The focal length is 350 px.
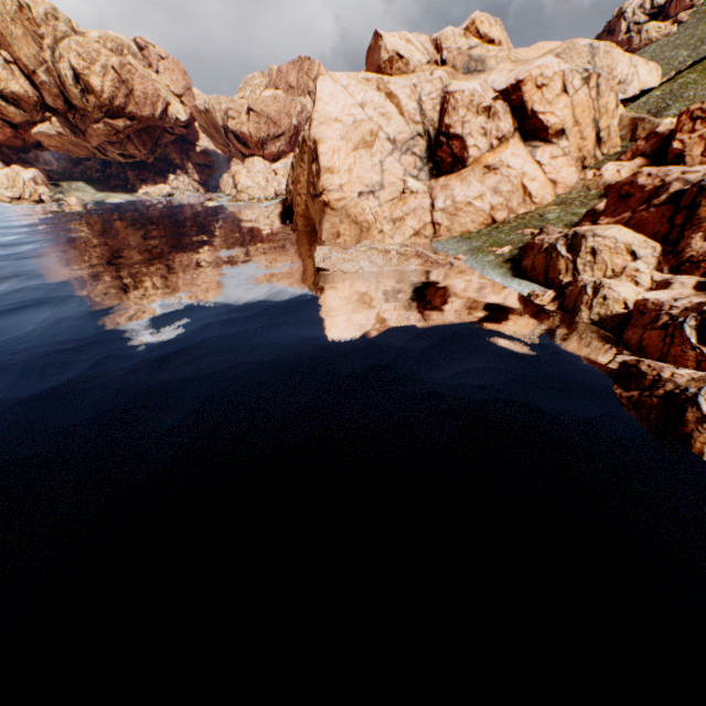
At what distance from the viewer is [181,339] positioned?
63.9 ft

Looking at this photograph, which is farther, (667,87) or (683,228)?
(667,87)

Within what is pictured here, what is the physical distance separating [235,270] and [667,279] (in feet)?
104

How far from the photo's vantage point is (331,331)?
20.3m

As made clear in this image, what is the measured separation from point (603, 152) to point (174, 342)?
62.4 m

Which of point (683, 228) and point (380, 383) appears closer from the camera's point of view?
point (380, 383)

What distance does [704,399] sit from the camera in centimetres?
1191

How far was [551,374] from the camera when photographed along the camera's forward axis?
1595cm

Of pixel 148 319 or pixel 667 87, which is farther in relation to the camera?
pixel 667 87

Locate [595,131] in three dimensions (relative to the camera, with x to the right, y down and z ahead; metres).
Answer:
(33.42, -30.53, 48.72)

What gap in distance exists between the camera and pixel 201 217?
2643 inches

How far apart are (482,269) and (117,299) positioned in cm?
2948

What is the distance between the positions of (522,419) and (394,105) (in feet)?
167

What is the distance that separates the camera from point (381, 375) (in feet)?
52.4

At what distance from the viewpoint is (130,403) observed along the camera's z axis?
14.2 m

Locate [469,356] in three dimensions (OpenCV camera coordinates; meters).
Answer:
(5.78, 0.19, 17.55)

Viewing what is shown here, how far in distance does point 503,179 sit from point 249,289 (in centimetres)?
3430

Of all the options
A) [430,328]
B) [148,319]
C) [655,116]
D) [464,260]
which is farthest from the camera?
[655,116]

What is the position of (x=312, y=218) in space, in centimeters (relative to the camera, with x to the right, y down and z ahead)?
(-587, -1953, 5144)

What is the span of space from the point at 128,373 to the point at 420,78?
55425mm

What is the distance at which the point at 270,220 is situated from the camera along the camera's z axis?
195 ft

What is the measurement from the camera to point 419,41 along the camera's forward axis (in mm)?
62656

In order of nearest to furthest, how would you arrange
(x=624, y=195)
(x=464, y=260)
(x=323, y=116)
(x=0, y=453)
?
(x=0, y=453), (x=624, y=195), (x=464, y=260), (x=323, y=116)
